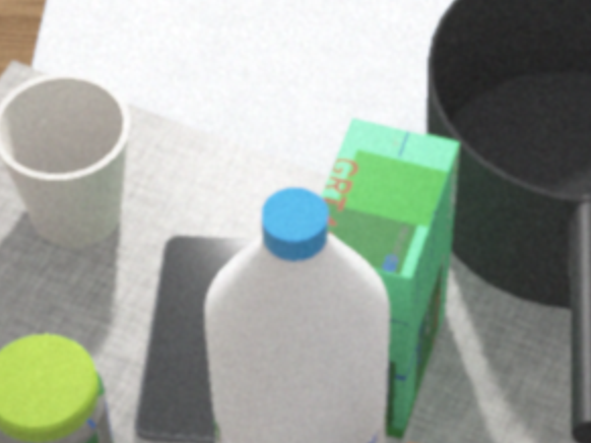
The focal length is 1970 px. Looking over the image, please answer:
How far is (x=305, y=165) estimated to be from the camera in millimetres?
1286

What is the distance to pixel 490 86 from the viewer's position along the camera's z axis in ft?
4.314

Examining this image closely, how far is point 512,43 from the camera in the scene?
1.292 m

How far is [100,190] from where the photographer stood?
3.937 ft

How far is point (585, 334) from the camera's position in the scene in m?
1.046

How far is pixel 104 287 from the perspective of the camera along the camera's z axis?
1.231 m

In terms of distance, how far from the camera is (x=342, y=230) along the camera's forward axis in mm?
1046

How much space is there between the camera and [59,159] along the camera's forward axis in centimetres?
126.6

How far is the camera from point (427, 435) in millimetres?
1164
